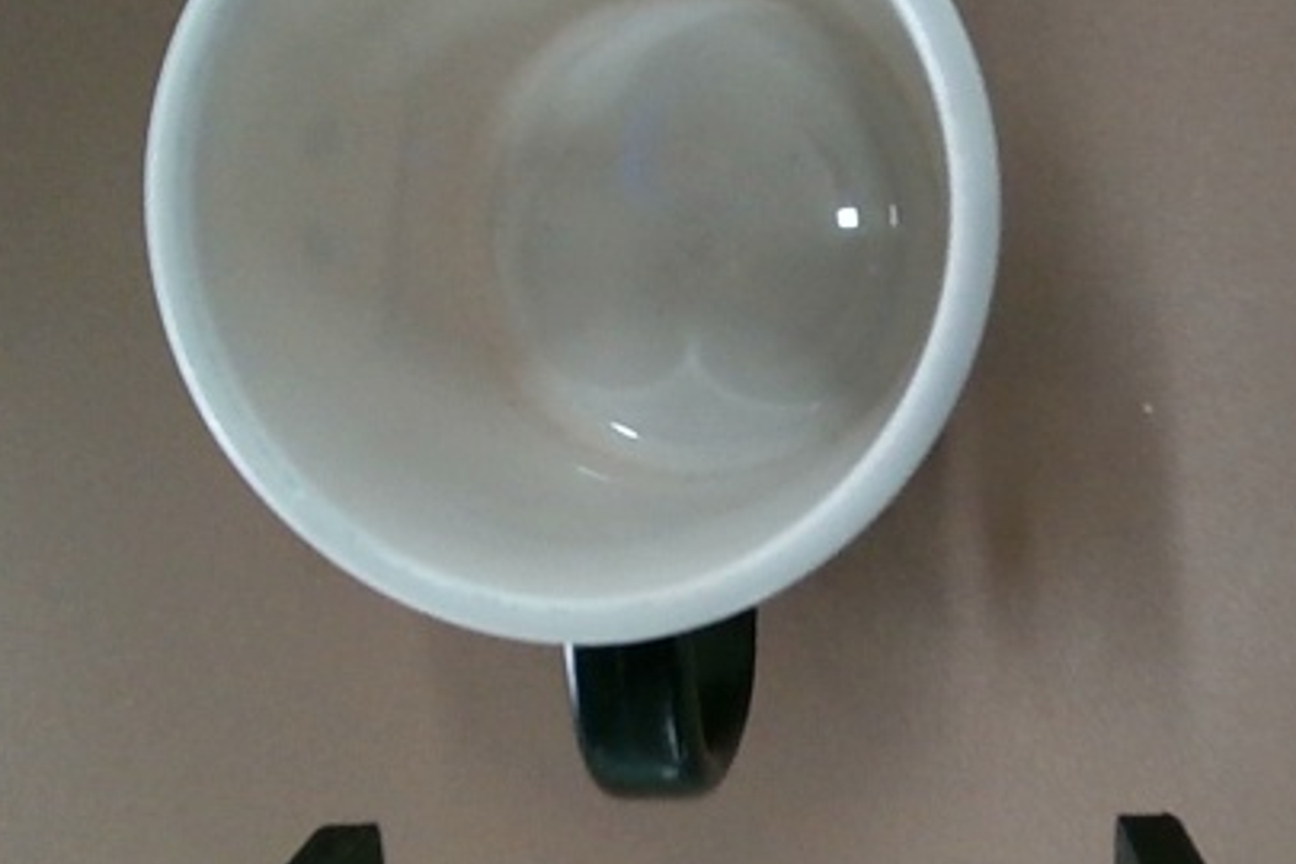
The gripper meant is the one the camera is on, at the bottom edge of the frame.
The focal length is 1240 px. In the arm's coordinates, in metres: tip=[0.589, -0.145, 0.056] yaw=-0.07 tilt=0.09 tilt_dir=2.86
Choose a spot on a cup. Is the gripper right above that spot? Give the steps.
Cup: at (577, 174)
Going straight down, the gripper lands at: (802, 680)
Gap right in the picture ≈ -0.038 m
Gap up in the picture ≈ 0.092 m
Picture right, in the arm's axes = (cos(yaw), sin(yaw)) = (cos(-0.07), sin(-0.07)) = (0.998, -0.070)
Picture up, in the arm's axes = (-sin(yaw), cos(yaw)) = (0.070, 0.998)
Move = gap right × picture right + gap up × picture up = -0.038 × (0.998, -0.070) + 0.092 × (0.070, 0.998) = (-0.031, 0.094) m
New position = tip + move = (0.589, -0.145) + (-0.031, 0.094) = (0.558, -0.051) m
Length of the move = √((-0.031)² + 0.094²) = 0.099 m
Lined up (within 0.02 m)? 0.099 ≥ 0.02, so no
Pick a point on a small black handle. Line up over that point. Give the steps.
Small black handle: at (660, 708)
Going straight down, the gripper lands at: (802, 680)
Gap right in the picture ≈ -0.010 m
Gap up in the picture ≈ 0.019 m (as if seen from straight overhead; perspective puts the point's pixel below the landing spot)
Picture right, in the arm's axes = (cos(yaw), sin(yaw)) = (cos(-0.07), sin(-0.07)) = (0.998, -0.070)
Picture up, in the arm's axes = (-sin(yaw), cos(yaw)) = (0.070, 0.998)
Move = gap right × picture right + gap up × picture up = -0.010 × (0.998, -0.070) + 0.019 × (0.070, 0.998) = (-0.009, 0.020) m
New position = tip + move = (0.589, -0.145) + (-0.009, 0.020) = (0.580, -0.125) m
Length of the move = √((-0.009)² + 0.020²) = 0.022 m
Lined up already (within 0.02 m)? 0.022 ≥ 0.02, so no
